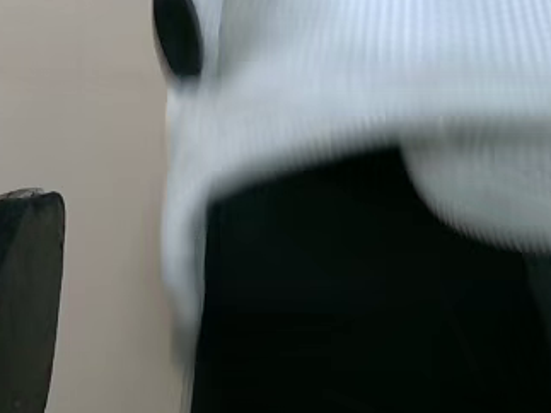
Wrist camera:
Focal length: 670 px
- the spot at (x=14, y=227) depth (from camera): 7.5 cm
- distance between the spot at (x=483, y=193) and the spot at (x=447, y=128): 1.0 cm
- the spot at (x=393, y=26) distance from lens: 8.5 cm
- 3D distance between the spot at (x=393, y=26) and the spot at (x=48, y=219): 5.1 cm
- the spot at (x=483, y=193) z distance from camera: 8.2 cm
- depth reading for the spot at (x=514, y=137): 7.6 cm
